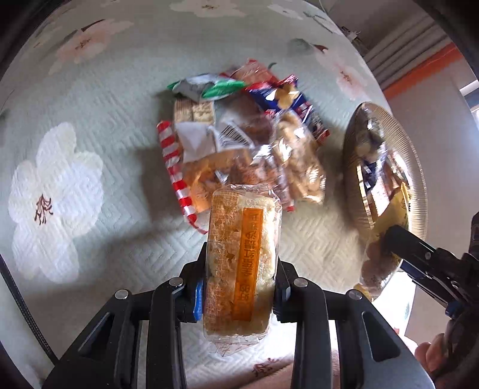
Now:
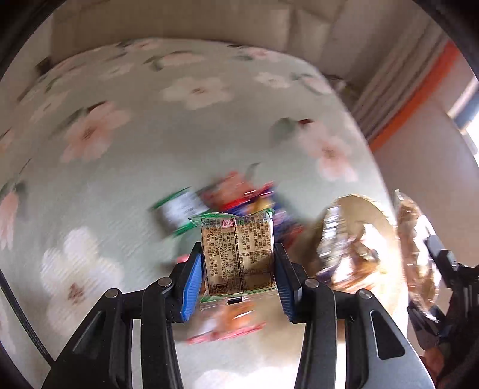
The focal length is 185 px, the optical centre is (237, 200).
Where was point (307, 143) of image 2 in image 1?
[324, 62]
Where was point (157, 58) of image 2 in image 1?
out of view
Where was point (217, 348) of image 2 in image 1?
hidden
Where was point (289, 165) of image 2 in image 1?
[309, 73]
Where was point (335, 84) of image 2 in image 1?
[346, 34]
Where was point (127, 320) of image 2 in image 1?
on the gripper
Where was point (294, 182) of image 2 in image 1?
[315, 88]
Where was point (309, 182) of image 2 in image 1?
[330, 93]
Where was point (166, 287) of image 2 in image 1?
on the gripper
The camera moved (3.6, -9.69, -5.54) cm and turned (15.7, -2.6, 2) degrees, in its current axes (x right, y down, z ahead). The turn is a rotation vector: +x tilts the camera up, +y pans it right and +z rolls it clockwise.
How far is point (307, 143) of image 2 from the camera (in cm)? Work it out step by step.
In image 1: (324, 62)
Lens distortion: too large to triangulate
Estimated depth ~ 44.7 cm
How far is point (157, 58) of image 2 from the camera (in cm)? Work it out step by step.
In image 1: out of view, so can't triangulate
Estimated depth ~ 53.9 cm
